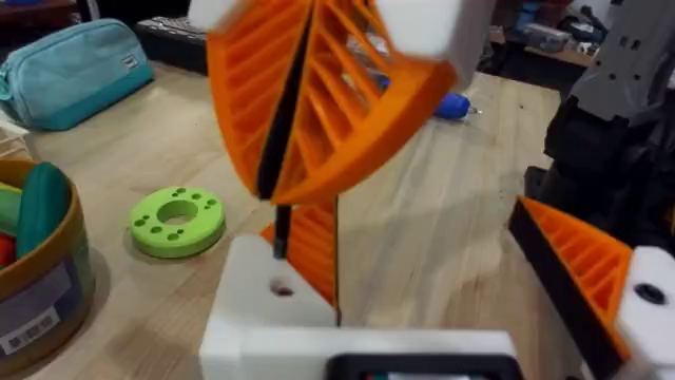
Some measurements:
Operator: Which one is closer up, the point at column 379, row 320 or the thin dark screw at column 280, row 234?
Robot: the thin dark screw at column 280, row 234
Operator: How far is the point at column 35, row 334 from where the picture was taken? Report lengths in inches.
Robot: 9.8 in
Operator: What's the camera depth reading for the point at column 431, row 167? Report lengths in inches.
Robot: 20.9 in
Operator: What distance separates the point at column 123, row 183 from the camera? Report lengths in inches.
Robot: 17.1 in
Operator: Tell me the distance between the camera and the point at column 262, row 114. Report lengths in inches.
Robot: 5.6 in
Operator: From where the camera sits, does the point at column 19, row 334 lie nearer than the point at column 164, row 109?
Robot: yep
